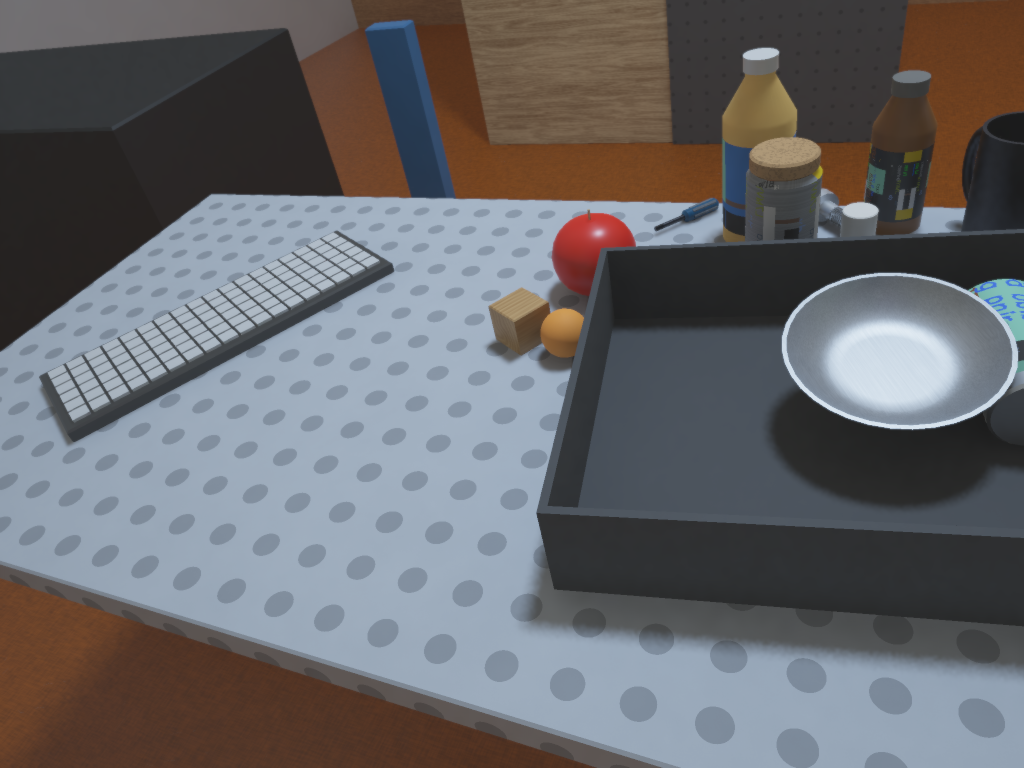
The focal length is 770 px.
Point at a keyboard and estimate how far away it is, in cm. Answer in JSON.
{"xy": [207, 332], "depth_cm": 79.5}
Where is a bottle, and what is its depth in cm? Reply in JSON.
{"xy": [901, 155], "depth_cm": 69.1}
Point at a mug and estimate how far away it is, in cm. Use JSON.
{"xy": [995, 175], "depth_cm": 62.9}
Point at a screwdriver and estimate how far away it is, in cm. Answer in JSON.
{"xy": [692, 213], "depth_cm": 82.1}
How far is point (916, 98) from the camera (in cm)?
67.0
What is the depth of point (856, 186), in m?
2.29
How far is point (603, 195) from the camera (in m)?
2.54
